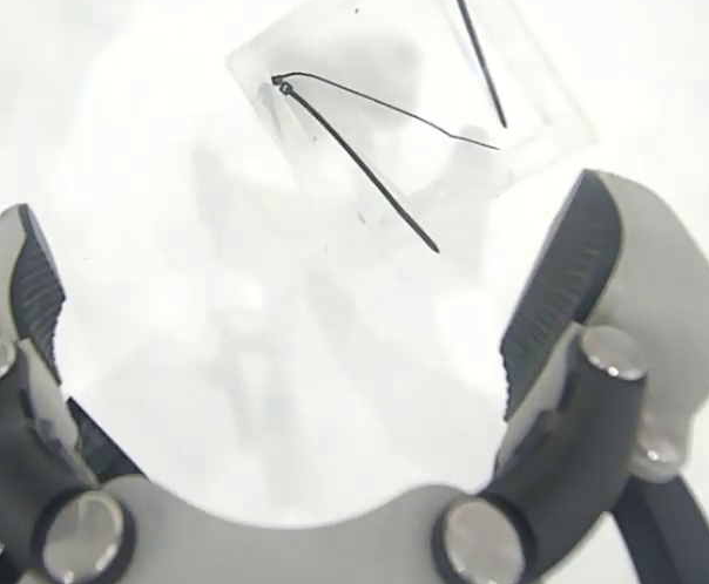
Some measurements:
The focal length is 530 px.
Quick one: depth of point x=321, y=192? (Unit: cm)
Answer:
Its depth is about 22.4cm.
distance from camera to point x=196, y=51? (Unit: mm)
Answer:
Somewhere near 208mm.
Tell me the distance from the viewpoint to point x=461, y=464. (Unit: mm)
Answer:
Its depth is about 260mm.
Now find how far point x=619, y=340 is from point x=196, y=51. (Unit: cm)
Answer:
Estimated: 19.9cm.
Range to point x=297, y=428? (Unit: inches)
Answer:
It's 10.4in away.
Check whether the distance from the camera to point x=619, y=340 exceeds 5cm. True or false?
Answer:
True.
